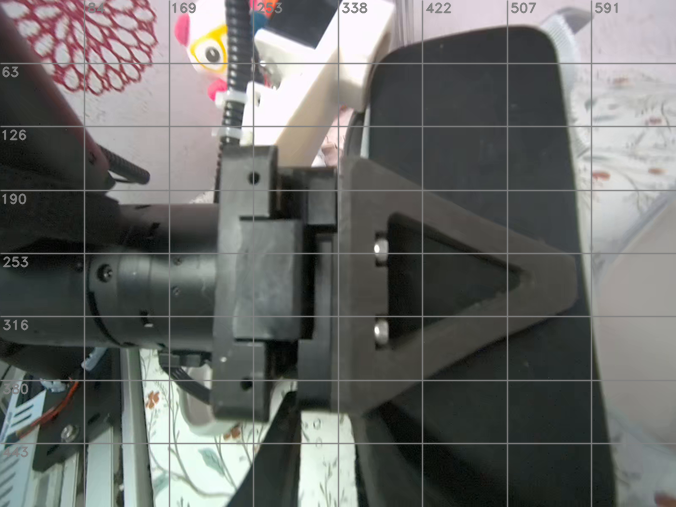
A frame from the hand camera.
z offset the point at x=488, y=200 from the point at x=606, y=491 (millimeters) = 32
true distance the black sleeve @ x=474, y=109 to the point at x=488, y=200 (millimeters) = 37
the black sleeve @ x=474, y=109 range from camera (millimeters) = 113
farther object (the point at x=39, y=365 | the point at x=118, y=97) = point at x=118, y=97
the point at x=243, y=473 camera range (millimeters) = 201
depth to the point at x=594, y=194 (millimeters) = 285
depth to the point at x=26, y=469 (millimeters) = 239
